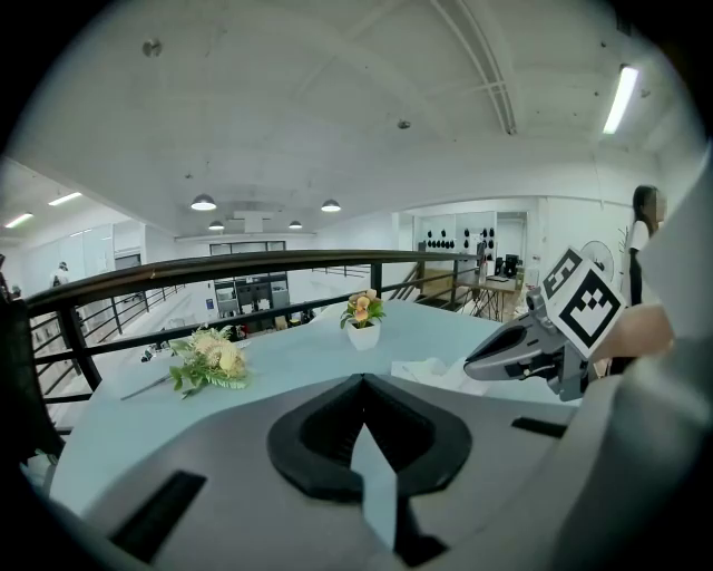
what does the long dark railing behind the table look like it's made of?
metal, by the look of it
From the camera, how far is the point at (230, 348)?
Roughly 28 centimetres from the viewpoint.
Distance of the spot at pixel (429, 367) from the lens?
Roughly 29 centimetres.
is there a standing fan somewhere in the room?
yes, over on the right
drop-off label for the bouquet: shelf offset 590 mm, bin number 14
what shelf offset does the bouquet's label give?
the label gives a shelf offset of 590 mm.
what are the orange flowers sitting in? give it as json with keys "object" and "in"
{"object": "orange flowers", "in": "small white pot"}
